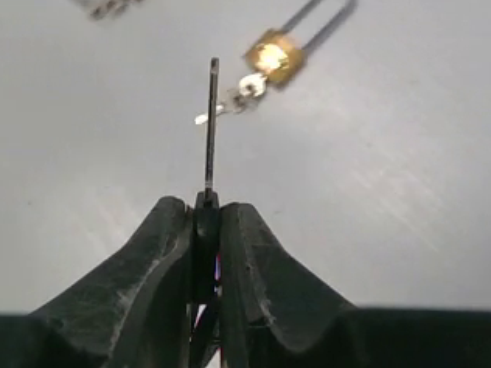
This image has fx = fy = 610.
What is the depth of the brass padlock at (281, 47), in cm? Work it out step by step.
Physical size ≈ 3.3 cm
Opposite edges: (266, 31), (302, 68)
Apparent size = √((302 - 266)² + (68 - 31)²) = 52 px
Depth = focal length · physical size / apparent size = 610 · 3.3 / 52 = 38.7 cm
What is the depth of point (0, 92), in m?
0.437
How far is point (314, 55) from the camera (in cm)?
38.5
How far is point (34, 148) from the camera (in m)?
0.419
